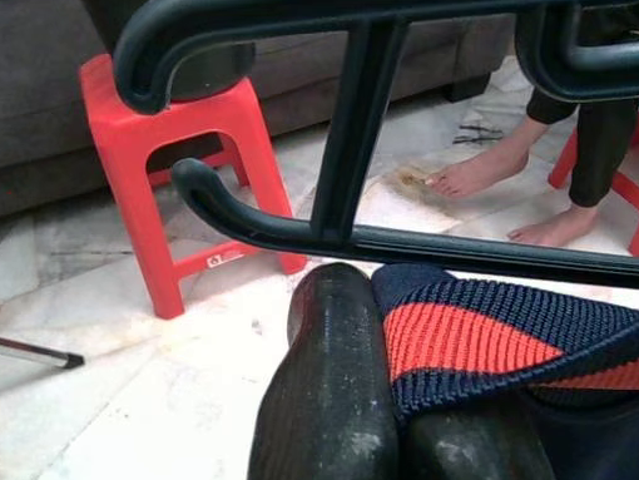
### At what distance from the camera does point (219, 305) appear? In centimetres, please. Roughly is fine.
103 centimetres.

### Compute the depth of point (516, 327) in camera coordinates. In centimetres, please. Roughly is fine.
7 centimetres.

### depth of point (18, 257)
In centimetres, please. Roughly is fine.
115 centimetres.

